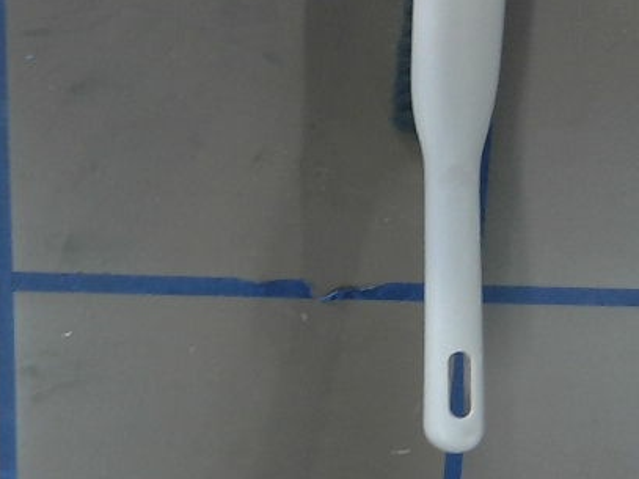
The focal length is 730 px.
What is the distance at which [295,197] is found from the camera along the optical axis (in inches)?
14.49

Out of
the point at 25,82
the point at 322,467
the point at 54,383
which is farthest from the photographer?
the point at 322,467

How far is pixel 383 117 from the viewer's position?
36.8 cm

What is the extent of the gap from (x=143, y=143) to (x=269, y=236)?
77 millimetres

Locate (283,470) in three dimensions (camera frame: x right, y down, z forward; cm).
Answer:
(-2.0, 12.5, 38.9)

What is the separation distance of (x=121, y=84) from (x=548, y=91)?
21.3 cm

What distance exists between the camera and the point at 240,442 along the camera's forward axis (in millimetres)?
384

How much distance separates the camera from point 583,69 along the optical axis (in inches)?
14.81

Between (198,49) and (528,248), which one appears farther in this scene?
(528,248)

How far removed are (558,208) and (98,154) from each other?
0.777 ft

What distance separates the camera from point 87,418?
14.61 inches

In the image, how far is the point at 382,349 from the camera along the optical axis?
386 mm

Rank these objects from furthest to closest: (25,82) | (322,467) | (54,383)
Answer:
(322,467) > (54,383) > (25,82)

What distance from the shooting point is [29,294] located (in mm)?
358

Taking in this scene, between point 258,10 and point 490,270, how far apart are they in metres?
0.178

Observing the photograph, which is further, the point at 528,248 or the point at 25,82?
the point at 528,248

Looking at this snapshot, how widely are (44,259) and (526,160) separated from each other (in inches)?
9.83

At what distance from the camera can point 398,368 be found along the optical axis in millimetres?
389

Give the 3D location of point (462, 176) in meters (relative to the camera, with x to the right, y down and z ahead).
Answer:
(0.062, -0.027, 0.317)

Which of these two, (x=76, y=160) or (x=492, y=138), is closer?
(x=76, y=160)

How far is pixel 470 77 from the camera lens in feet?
1.036

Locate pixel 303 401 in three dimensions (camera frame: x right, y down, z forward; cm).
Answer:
(-0.8, 8.6, 38.5)

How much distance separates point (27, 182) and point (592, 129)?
286mm
